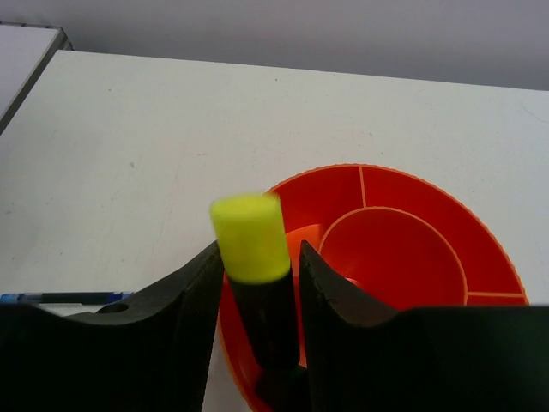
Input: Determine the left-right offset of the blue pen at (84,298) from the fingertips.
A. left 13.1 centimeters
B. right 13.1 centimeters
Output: A
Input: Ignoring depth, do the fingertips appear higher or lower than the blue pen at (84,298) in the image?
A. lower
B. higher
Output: B
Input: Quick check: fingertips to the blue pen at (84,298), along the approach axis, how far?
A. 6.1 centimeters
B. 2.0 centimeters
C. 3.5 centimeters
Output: B
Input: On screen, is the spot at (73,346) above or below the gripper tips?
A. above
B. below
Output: B
